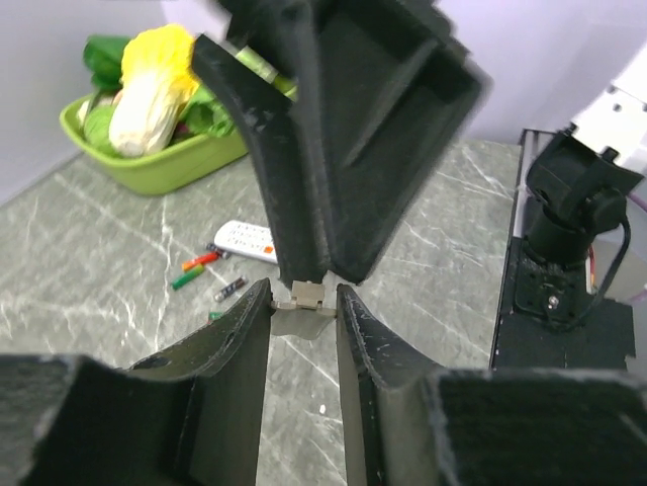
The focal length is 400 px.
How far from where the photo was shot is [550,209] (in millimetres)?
403

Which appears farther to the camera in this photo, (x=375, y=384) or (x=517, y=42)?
(x=517, y=42)

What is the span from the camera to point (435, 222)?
0.525 metres

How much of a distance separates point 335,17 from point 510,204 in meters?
0.484

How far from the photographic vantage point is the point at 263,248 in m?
0.479

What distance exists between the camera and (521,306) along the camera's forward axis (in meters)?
0.416

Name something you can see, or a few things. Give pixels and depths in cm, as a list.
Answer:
- wider white remote (249, 240): 49.0 cm
- small beige battery cover (303, 296): 15.0 cm

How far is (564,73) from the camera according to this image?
593mm

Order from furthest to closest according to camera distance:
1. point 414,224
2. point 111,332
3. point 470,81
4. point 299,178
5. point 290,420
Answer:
1. point 414,224
2. point 111,332
3. point 290,420
4. point 299,178
5. point 470,81

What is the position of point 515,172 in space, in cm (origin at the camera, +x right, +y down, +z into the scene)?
(29.1, -11.0, 59.3)

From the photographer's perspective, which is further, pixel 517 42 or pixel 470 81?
pixel 517 42

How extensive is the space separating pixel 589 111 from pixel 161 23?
0.782 meters

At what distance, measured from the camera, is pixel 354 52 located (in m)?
0.133

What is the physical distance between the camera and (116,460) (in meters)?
0.043

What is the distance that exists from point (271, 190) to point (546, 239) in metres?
0.385

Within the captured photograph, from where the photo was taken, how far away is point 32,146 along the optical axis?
644 millimetres

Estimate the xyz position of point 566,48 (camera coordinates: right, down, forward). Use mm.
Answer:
(356, -287, 570)
